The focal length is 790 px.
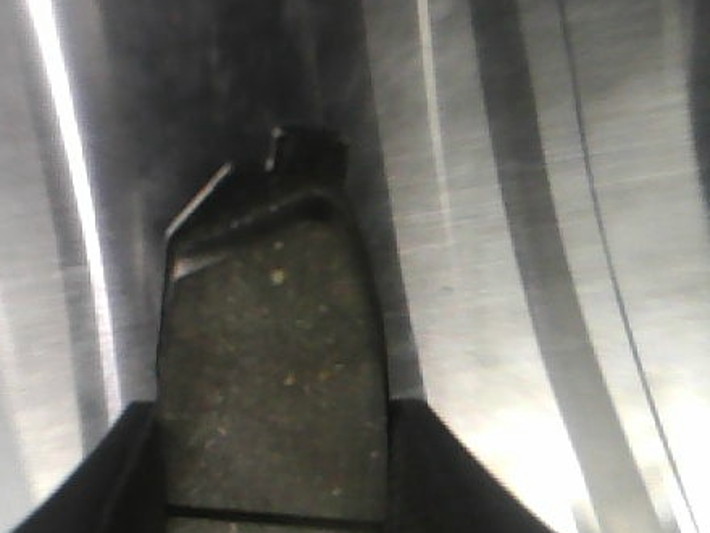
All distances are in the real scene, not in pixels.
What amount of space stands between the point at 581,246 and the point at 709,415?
4.5 centimetres

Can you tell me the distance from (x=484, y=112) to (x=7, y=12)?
78 millimetres

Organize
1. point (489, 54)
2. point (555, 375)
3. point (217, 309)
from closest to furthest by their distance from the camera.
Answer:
point (217, 309) → point (489, 54) → point (555, 375)

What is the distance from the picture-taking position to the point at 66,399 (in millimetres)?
142

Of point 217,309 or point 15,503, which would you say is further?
point 15,503

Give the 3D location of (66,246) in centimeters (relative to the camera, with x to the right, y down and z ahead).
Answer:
(-4.9, -0.3, 13.3)

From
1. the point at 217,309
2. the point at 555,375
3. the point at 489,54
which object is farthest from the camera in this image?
the point at 555,375

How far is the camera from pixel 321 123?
130 mm

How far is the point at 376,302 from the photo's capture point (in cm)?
10.8

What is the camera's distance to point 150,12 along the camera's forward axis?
12.2cm

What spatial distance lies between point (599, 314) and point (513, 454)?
0.030 meters

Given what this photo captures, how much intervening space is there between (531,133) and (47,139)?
8.0cm

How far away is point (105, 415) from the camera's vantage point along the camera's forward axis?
0.142 m

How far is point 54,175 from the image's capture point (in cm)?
12.8

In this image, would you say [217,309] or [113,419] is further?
[113,419]

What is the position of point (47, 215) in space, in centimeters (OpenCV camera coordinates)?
(-5.2, -0.9, 13.1)

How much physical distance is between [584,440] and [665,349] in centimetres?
2.3

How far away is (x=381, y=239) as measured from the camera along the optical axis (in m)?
0.136

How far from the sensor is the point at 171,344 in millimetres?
104

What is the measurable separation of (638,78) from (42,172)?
10.1 cm

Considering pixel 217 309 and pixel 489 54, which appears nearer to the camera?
pixel 217 309

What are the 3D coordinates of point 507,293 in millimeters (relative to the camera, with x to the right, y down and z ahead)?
(27, 5, 143)

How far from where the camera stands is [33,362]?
0.457 feet
